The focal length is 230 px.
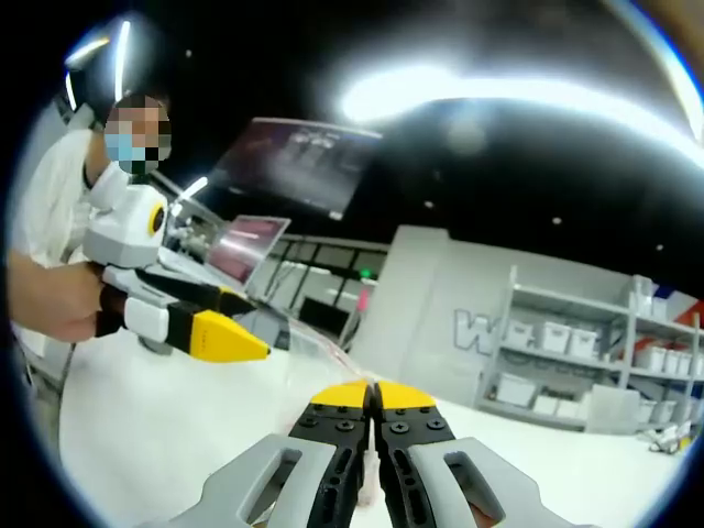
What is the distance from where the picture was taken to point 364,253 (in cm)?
436.4

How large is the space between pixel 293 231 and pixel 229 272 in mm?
4786

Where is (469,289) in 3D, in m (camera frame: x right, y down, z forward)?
(1.331, 0.203, 2.798)

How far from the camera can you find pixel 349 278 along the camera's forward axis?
168.06 inches

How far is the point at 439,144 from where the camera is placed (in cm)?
206.6

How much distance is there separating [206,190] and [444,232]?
517.1 centimetres

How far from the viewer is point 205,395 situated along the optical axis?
218mm

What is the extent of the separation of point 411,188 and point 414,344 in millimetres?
1979

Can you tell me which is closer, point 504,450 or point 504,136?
point 504,450

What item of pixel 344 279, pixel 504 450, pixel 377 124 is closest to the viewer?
pixel 504 450

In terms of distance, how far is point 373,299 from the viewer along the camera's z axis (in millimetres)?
3105

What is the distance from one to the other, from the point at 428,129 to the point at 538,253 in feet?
7.192

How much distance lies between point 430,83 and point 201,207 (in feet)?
17.955

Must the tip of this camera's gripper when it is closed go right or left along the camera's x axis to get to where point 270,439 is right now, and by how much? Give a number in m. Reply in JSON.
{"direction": "left", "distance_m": 0.040}

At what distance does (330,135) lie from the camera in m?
0.690

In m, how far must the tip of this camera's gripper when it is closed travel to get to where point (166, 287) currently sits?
0.201

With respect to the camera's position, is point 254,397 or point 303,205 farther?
point 303,205

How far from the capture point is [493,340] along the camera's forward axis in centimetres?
241.1

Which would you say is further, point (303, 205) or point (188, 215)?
point (188, 215)

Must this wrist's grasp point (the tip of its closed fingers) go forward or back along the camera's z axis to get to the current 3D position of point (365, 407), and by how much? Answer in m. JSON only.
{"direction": "back", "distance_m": 0.044}

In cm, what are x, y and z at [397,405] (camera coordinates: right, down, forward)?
(1.3, 5.2, 8.2)

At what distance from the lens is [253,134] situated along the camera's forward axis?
720mm

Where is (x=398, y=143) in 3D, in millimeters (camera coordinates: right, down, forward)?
(365, -1435, 2268)

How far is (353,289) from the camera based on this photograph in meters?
4.127

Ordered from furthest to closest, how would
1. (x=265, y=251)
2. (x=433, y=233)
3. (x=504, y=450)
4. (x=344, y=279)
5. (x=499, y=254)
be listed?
1. (x=344, y=279)
2. (x=433, y=233)
3. (x=499, y=254)
4. (x=265, y=251)
5. (x=504, y=450)

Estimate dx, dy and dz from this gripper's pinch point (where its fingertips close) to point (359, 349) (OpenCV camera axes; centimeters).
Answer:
(-9.1, 90.0, 273.9)

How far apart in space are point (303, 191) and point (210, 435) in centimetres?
63.0
